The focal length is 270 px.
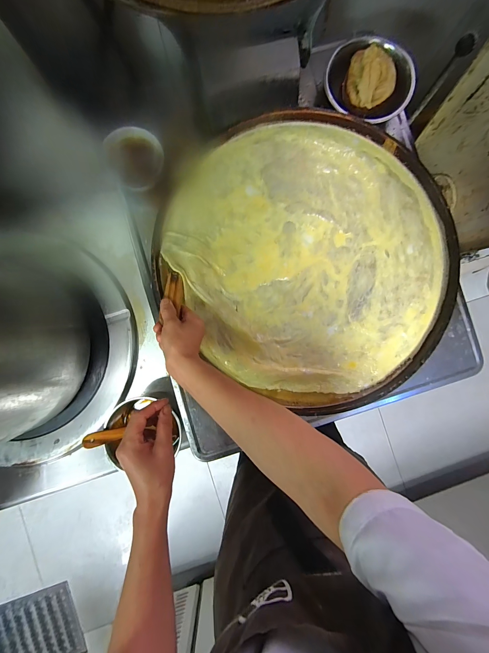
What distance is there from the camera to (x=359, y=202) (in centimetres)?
50.4

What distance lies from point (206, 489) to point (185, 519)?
0.424 feet

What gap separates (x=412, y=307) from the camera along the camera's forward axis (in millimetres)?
497

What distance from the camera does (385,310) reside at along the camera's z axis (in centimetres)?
49.3

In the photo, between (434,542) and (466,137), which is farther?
(466,137)

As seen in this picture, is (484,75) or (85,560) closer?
(484,75)

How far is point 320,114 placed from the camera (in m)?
0.487

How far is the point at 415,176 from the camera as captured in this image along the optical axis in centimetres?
50.5

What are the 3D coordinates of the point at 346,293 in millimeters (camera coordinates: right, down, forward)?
(186, -60, 492)

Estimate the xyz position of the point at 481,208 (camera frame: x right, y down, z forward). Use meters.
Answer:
(0.555, -0.275, 0.630)

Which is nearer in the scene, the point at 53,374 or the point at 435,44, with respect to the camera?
the point at 53,374

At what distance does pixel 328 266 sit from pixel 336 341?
13.7cm

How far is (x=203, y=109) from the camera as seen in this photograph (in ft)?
1.728

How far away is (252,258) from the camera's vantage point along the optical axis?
0.486m

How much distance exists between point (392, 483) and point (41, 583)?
1.586m

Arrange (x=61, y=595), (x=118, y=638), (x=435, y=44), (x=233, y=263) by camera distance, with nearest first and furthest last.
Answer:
1. (x=118, y=638)
2. (x=233, y=263)
3. (x=435, y=44)
4. (x=61, y=595)

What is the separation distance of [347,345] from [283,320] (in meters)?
0.124

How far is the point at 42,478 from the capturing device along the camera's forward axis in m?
0.760

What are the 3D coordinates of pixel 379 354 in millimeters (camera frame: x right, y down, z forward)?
(245, 52, 489)

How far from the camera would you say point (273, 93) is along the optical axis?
1.653 ft

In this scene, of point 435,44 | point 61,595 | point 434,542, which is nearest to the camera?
point 434,542

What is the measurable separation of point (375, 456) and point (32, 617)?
1650 mm

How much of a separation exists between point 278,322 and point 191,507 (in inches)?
40.53
